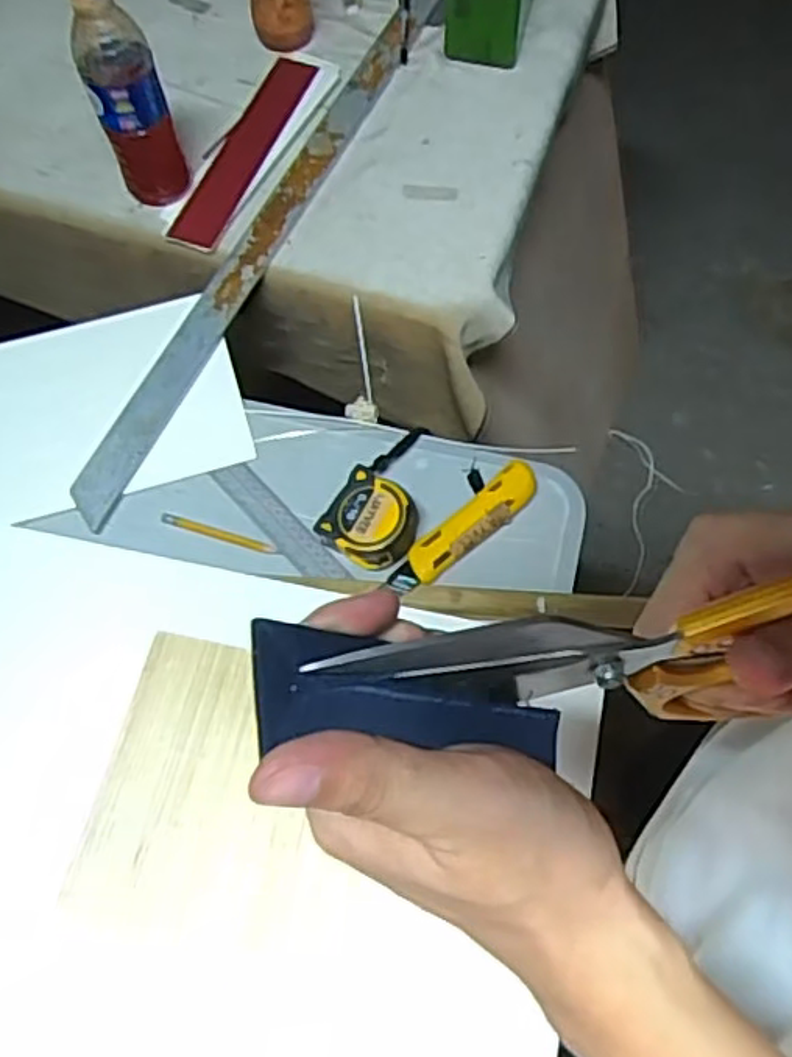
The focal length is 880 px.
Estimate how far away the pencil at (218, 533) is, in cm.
70.5
